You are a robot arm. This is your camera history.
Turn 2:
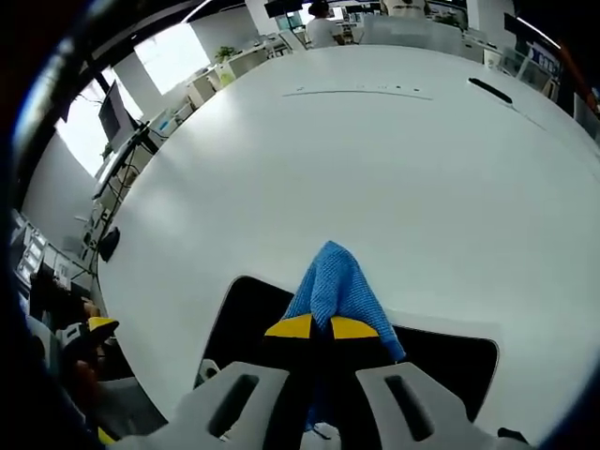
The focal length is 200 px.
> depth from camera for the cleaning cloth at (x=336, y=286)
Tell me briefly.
Maybe 109 millimetres.
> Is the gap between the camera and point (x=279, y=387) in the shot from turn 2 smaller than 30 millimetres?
no
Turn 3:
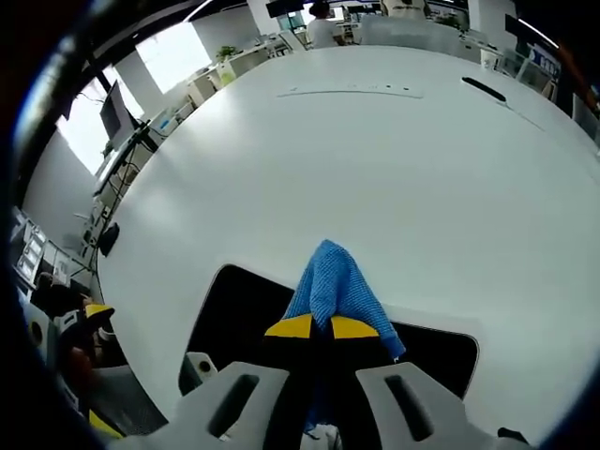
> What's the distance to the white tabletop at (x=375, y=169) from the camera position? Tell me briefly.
That's 188 millimetres.
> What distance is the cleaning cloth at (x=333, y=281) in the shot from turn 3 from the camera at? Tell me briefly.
Estimated at 110 millimetres.
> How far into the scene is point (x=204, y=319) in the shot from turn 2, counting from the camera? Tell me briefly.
153 millimetres.
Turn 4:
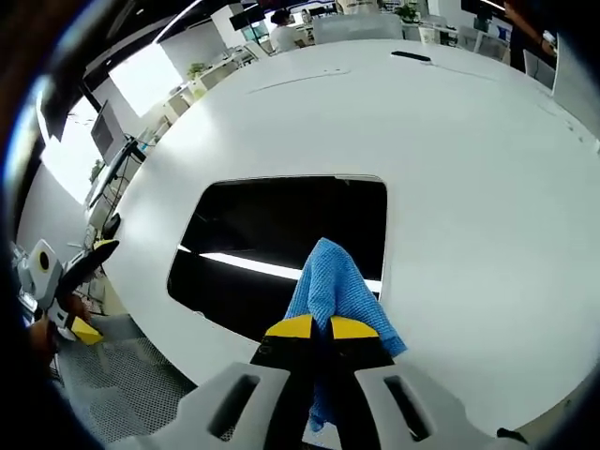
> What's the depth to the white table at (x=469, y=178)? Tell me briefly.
146 millimetres.
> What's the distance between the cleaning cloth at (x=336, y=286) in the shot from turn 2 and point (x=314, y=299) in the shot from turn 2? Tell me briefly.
Around 15 millimetres, point to point.
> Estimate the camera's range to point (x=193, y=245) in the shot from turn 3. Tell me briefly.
202 millimetres from the camera.
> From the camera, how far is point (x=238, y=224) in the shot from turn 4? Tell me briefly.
It's 193 millimetres away.
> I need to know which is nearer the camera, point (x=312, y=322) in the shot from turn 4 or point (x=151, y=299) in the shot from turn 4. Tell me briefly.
Point (x=312, y=322) in the shot from turn 4.
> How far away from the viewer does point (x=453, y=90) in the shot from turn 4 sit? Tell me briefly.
Roughly 230 millimetres.
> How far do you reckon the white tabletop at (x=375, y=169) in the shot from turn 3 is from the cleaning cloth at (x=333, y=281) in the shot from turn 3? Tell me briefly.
Approximately 130 millimetres.
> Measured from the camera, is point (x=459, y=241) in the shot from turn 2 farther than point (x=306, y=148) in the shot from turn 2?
no
